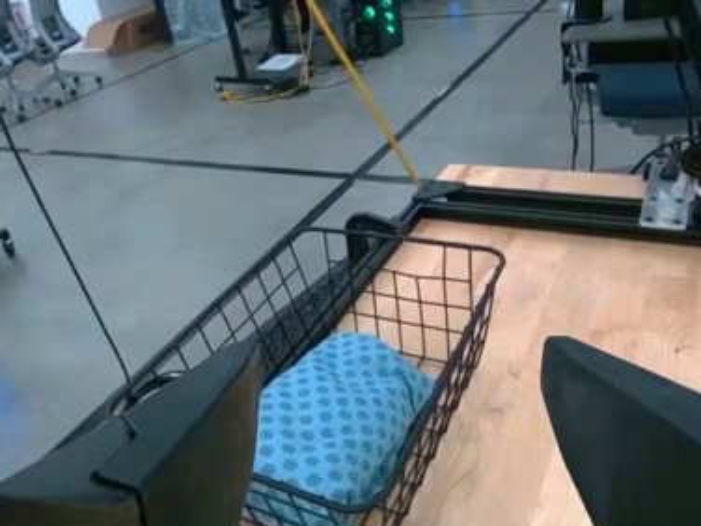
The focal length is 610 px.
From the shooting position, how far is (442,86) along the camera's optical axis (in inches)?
162.42

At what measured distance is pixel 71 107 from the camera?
5.175 m

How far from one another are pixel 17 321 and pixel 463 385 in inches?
92.63

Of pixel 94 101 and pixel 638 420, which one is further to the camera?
pixel 94 101

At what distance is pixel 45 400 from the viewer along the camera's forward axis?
1985 mm

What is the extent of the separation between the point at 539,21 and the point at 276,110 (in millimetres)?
2528

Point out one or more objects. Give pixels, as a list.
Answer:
- black wire basket (381, 331)

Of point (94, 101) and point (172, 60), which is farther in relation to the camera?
point (172, 60)

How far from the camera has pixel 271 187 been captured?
3.150m

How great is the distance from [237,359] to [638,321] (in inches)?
23.64

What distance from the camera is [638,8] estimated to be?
3.418ft

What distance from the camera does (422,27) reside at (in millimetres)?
5635

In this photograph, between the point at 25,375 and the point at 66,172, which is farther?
the point at 66,172

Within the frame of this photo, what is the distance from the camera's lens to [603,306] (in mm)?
637

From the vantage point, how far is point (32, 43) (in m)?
5.173

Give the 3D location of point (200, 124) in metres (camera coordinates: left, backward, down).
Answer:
(1.058, -4.233, -0.979)

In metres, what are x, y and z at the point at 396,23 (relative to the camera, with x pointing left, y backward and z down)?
(-0.389, -5.113, -2.045)

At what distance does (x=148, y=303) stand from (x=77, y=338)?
0.289 metres
